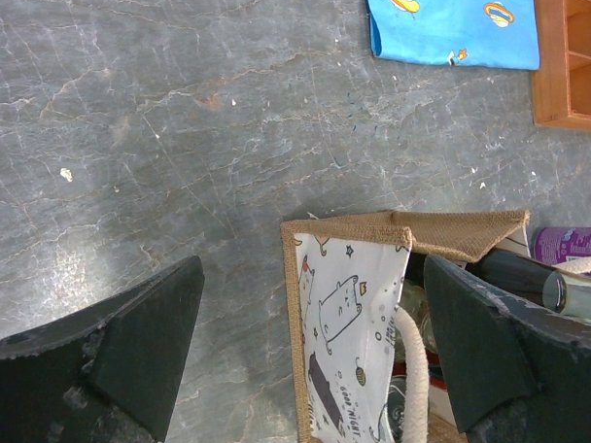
| lateral correction for the bag at <346, 261> | Right. |
| fingertips to the bag at <346, 261> along approach axis | 2.5 inches. |
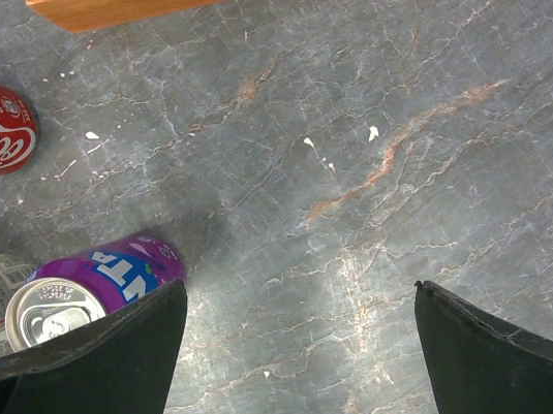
| lateral correction for the red beverage can at <4, 121> | Left. |
| fingertips to the red beverage can at <4, 121> along approach axis | 5.8 inches. |
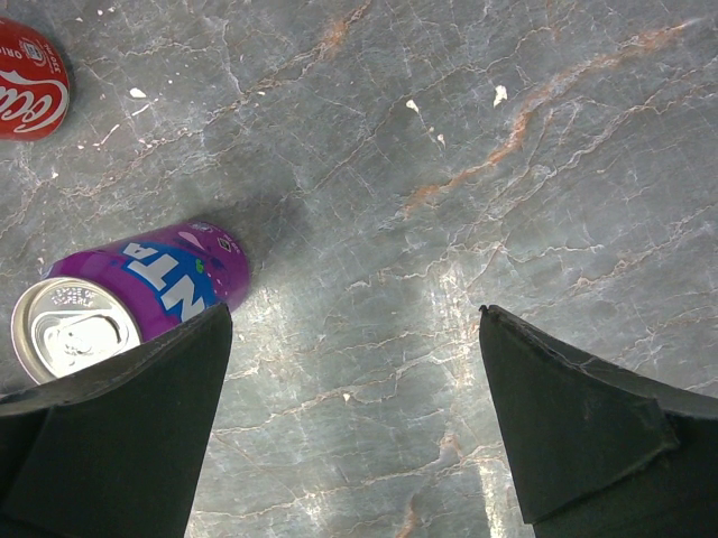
| lateral correction for the red beverage can at <34, 75> | Left. |
| fingertips to the red beverage can at <34, 75> along approach axis | 5.6 inches. |
